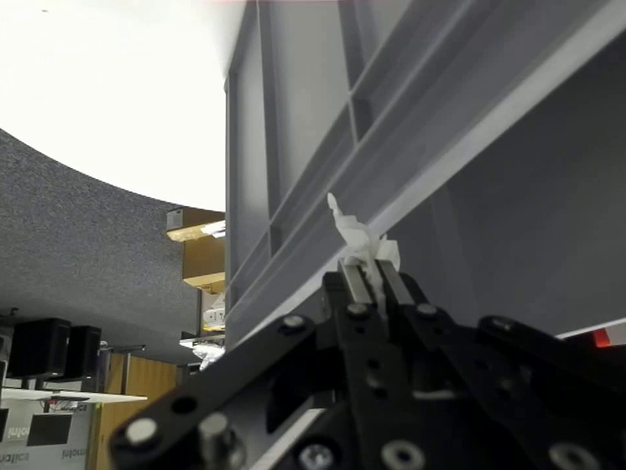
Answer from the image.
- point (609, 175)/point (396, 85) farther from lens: point (609, 175)
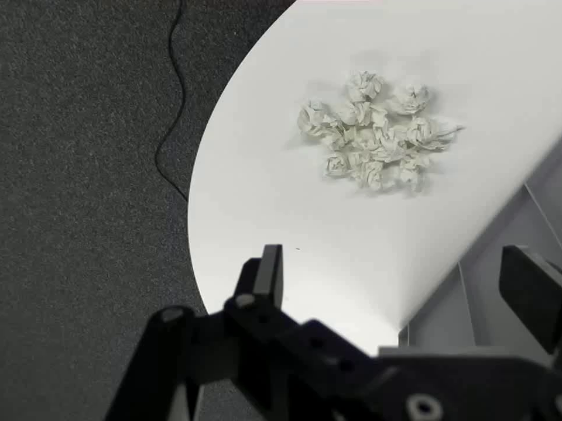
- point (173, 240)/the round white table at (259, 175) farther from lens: point (173, 240)
